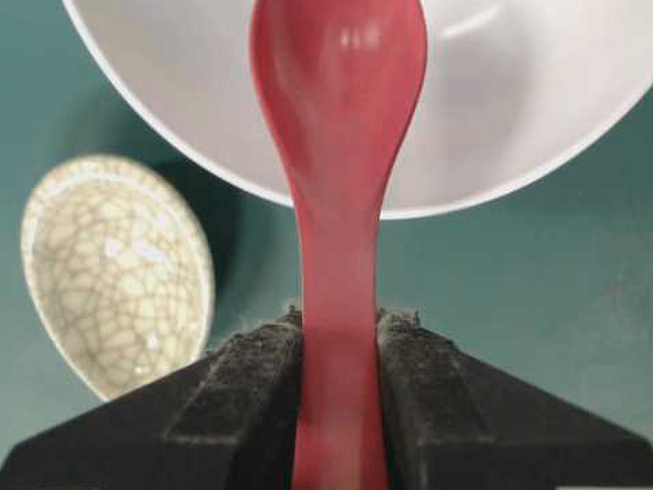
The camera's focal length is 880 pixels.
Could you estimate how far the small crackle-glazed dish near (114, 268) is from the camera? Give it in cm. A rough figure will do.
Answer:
29 centimetres
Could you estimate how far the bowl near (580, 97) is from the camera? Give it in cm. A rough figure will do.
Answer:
20 centimetres
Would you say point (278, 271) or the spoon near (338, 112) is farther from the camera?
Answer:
point (278, 271)
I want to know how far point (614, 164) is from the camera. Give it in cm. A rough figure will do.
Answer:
25 centimetres
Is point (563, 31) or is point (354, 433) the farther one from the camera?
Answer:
point (563, 31)
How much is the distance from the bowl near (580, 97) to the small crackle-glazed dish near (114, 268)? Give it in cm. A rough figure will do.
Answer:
16 centimetres
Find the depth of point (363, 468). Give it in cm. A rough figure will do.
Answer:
14 centimetres
